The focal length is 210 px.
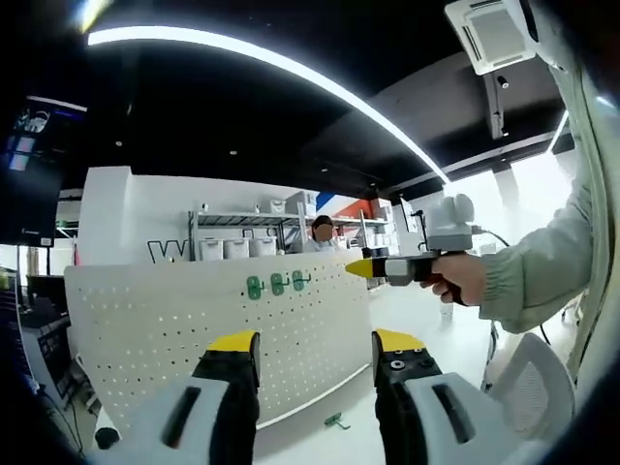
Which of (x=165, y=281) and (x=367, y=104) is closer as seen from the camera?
(x=165, y=281)

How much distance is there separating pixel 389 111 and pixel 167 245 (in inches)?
141.40

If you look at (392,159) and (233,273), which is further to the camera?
(392,159)

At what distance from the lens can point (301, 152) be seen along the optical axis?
3.072 meters

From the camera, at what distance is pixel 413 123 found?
2647 mm

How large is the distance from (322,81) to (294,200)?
203.8cm

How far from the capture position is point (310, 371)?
397 mm

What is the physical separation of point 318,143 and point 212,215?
1.874 m

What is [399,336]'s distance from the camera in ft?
0.302

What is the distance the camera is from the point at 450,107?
7.105 ft

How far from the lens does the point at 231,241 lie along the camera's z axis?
2.255 metres

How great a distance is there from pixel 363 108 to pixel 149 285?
2197mm

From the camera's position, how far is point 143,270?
235 millimetres

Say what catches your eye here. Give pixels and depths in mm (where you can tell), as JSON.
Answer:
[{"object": "white pegboard mounting plate", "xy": [173, 329], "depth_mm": 247}, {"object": "white chair", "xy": [542, 377]}]

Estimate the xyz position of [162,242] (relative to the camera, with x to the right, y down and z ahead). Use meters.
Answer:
(-2.005, 0.085, 2.168)

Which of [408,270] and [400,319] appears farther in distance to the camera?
[400,319]

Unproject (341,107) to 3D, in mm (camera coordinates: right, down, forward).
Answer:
(355, -1660, 2243)

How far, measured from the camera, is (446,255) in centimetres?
22.3
